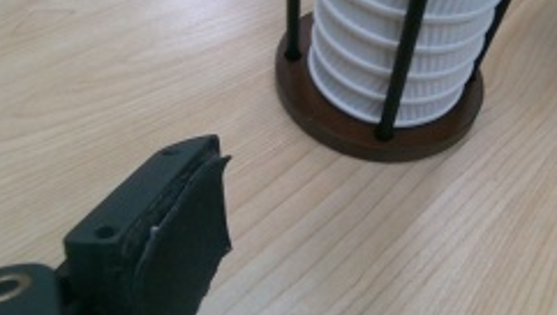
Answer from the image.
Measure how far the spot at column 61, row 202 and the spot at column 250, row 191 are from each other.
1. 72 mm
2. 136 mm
1

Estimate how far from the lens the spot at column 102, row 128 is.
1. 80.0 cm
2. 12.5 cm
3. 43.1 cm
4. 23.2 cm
4

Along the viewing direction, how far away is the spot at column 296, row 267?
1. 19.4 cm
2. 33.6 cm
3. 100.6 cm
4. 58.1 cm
1

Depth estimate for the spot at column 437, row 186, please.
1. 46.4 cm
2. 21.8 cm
2

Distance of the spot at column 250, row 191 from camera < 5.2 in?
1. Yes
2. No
2

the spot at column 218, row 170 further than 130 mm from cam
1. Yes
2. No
2

